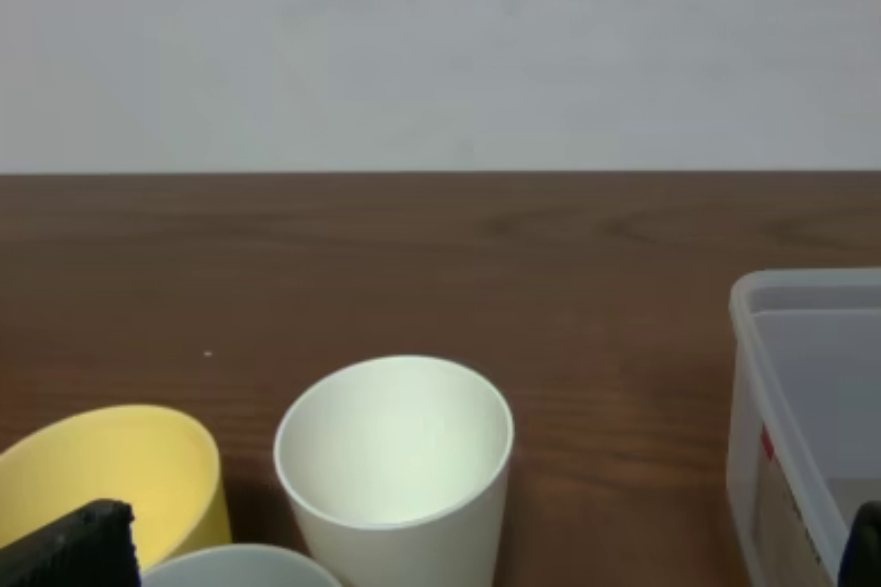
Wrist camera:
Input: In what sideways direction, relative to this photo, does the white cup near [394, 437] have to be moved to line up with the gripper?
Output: right
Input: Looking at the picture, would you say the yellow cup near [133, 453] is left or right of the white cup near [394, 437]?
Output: left
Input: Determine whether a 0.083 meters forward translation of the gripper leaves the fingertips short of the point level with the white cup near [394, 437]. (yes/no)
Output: yes
